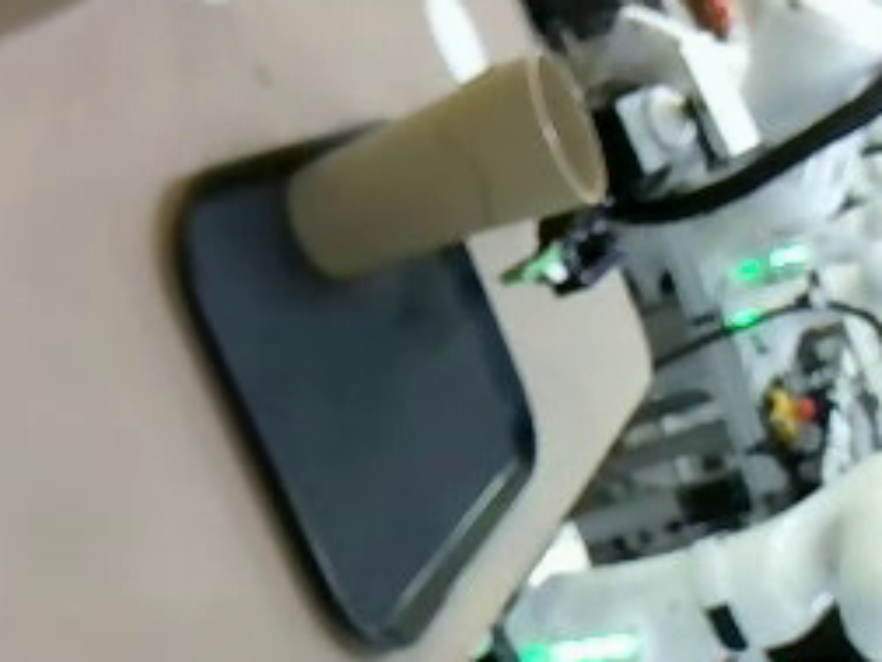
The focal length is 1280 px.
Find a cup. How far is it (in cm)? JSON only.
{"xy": [505, 148], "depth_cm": 62.2}
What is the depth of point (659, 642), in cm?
116.3
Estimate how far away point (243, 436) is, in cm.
59.1
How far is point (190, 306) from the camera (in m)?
0.578
